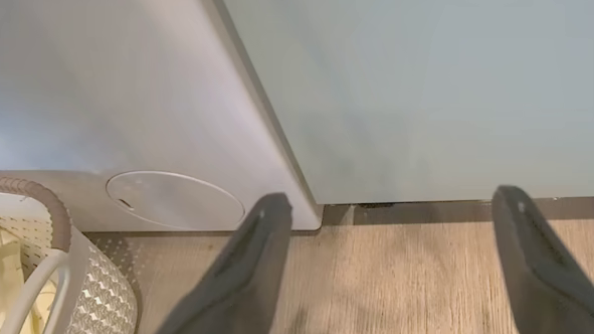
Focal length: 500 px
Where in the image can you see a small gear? Small gear not found
Estimate the real-world distance between the spot at column 382, row 106 and the spot at column 401, row 32. No need to be exact. Approximately 6 cm
How far from the camera would you say the spot at column 8, row 184 is? No need to be exact. Approximately 42 cm
How far does the white washing machine at column 52, row 33 lie from the point of view of this shot? No need to be exact. Approximately 28 cm
